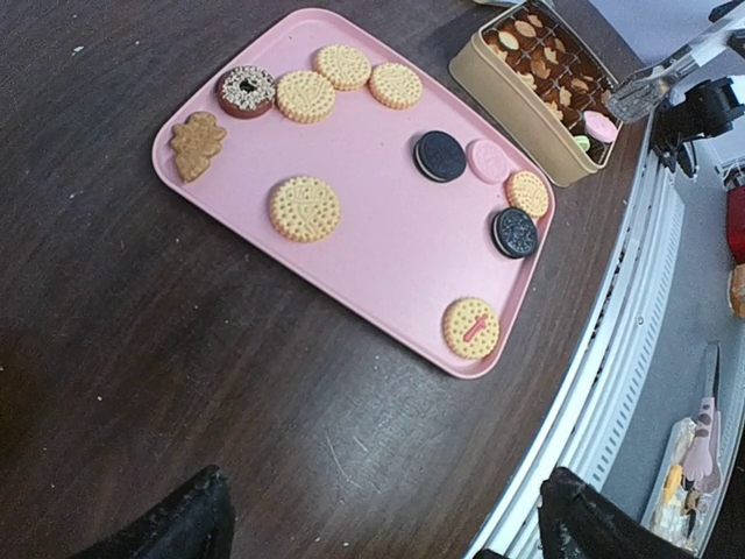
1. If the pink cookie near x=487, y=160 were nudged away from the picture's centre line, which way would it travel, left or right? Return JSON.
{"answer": "right"}
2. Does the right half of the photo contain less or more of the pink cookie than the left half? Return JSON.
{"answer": "more"}
